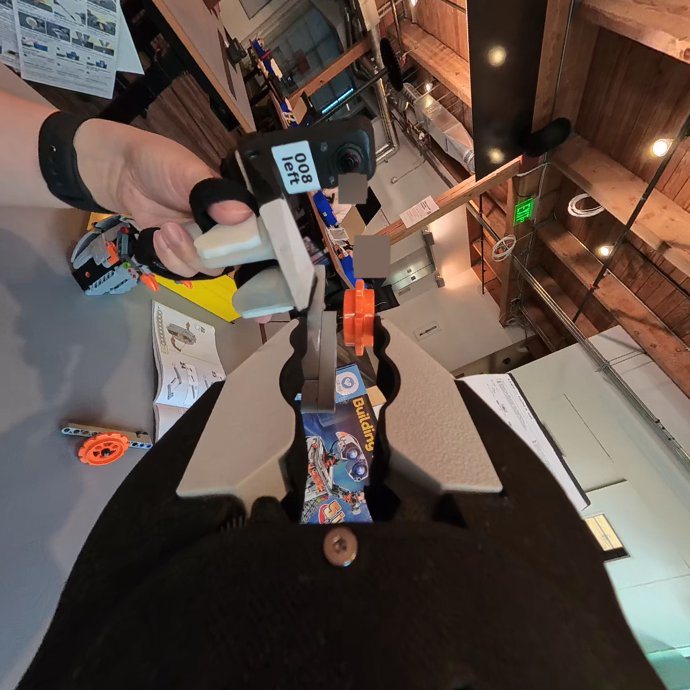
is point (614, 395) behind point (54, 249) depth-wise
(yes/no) yes
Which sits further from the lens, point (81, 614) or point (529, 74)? The more distant is point (529, 74).
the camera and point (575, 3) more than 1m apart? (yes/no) yes
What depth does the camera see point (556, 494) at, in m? Looks like 0.06m.
